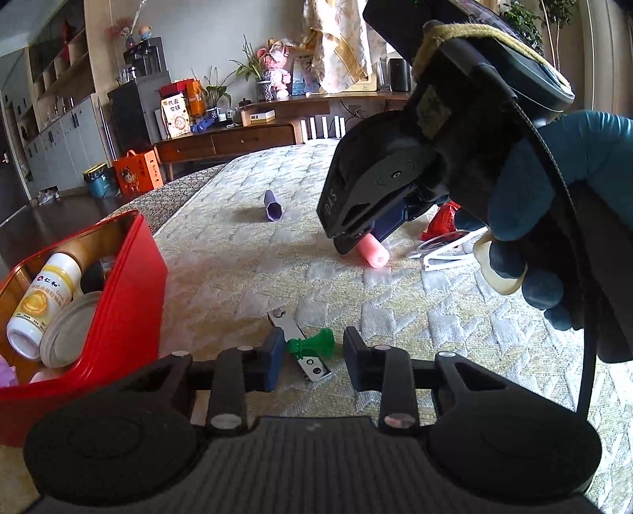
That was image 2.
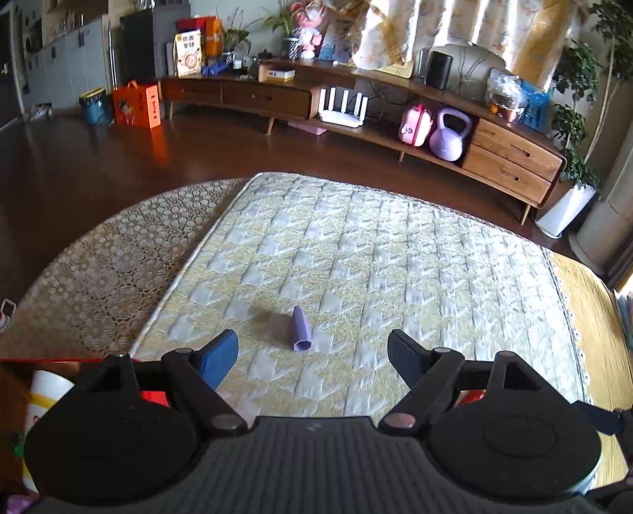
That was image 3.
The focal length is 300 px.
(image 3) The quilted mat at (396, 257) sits 355mm from the camera.
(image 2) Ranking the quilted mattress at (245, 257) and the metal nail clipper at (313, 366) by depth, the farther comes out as the quilted mattress.
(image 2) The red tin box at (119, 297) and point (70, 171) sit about 3725mm from each other.
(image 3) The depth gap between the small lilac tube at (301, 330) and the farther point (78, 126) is 1639mm.
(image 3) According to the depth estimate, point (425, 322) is 293mm from the camera.
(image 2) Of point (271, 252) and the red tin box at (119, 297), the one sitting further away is point (271, 252).
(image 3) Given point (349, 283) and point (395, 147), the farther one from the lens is point (395, 147).
